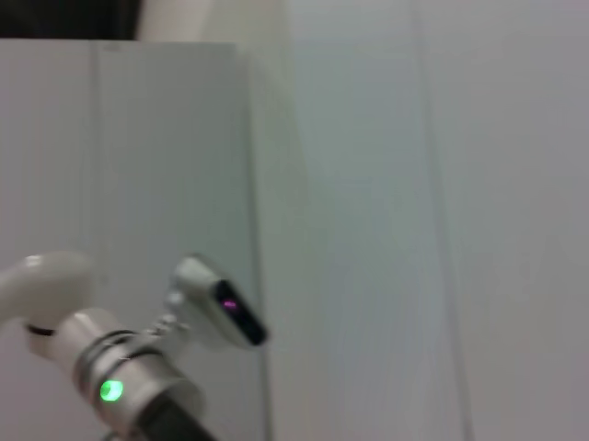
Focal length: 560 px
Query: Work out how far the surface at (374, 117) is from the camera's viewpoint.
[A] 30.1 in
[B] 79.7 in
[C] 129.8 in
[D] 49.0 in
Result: [A]
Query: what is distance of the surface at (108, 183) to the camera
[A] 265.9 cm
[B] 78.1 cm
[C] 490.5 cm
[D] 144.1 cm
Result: [D]
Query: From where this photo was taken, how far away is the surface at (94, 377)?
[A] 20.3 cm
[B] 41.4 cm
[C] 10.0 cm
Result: [B]
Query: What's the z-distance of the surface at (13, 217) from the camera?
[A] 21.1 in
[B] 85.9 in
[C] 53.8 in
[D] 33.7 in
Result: [C]
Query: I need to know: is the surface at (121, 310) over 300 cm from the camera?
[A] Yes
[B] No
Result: [B]
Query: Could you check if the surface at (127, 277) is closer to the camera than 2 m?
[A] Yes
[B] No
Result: [A]
